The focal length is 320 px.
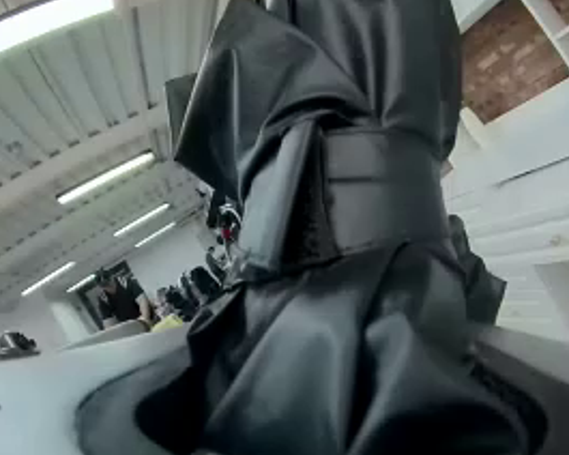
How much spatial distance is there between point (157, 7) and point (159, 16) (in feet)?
0.346

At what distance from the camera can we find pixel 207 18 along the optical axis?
2.601 metres

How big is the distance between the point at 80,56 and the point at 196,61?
1288 millimetres

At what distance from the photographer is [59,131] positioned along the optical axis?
116.48 inches

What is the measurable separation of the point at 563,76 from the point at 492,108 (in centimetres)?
40.2

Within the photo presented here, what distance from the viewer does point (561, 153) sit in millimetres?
653

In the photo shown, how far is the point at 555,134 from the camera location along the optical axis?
2.553 feet

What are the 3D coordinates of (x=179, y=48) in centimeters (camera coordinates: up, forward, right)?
(168.5, 282.5, -108.2)

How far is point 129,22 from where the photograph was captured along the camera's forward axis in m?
1.977

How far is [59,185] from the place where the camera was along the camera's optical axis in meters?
3.545

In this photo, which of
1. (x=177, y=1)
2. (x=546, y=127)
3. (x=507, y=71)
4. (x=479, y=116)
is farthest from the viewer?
(x=177, y=1)

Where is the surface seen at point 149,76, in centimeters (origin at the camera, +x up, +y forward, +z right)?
(147.9, 302.5, -143.4)

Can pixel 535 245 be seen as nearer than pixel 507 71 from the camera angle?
Yes

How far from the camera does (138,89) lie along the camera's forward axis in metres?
3.084

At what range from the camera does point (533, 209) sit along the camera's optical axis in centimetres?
61.5

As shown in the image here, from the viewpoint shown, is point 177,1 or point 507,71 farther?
point 177,1

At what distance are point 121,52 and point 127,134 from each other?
48.09 inches
